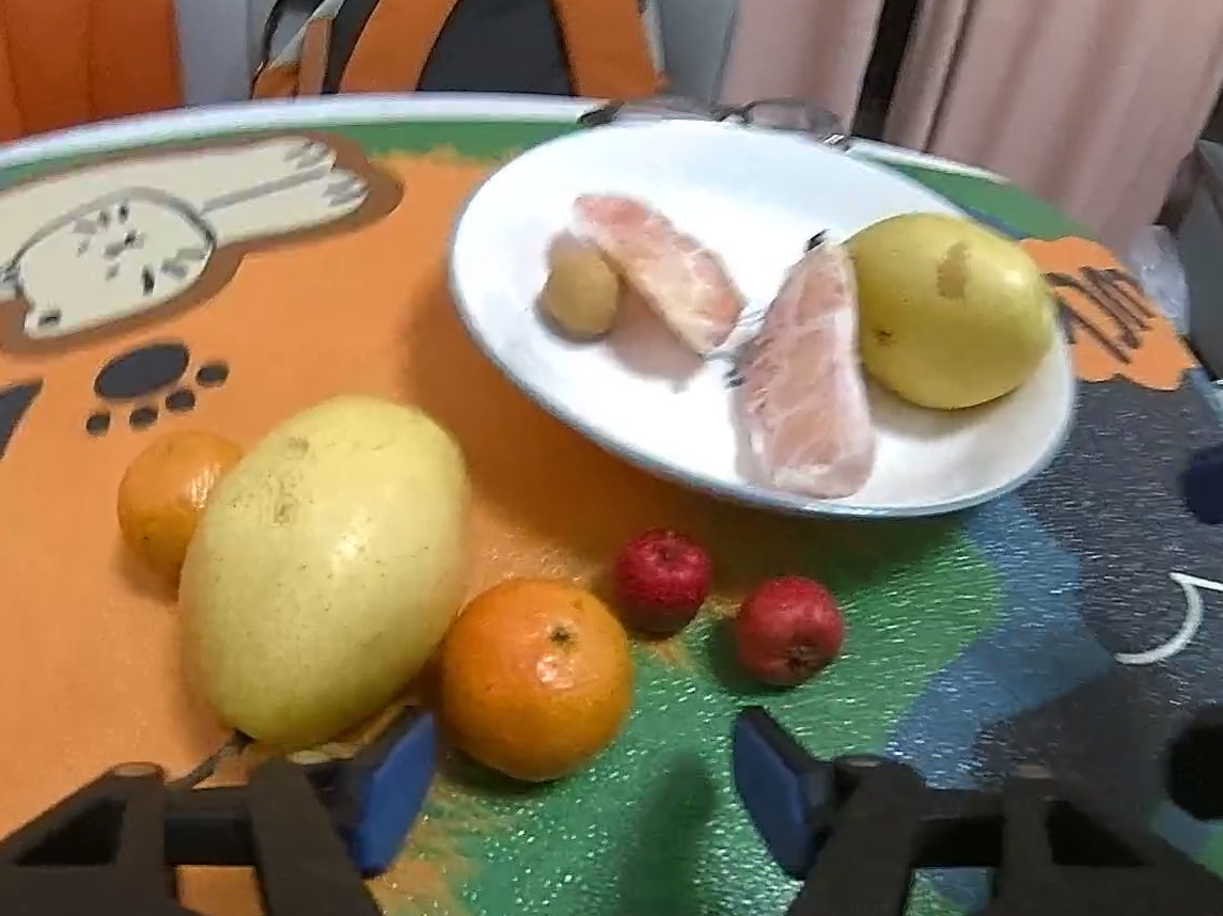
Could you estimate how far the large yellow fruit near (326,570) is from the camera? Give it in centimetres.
14 centimetres
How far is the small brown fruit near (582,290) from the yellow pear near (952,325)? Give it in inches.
4 inches
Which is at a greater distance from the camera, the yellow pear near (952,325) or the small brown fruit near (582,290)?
The small brown fruit
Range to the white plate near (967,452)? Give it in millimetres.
224 millimetres
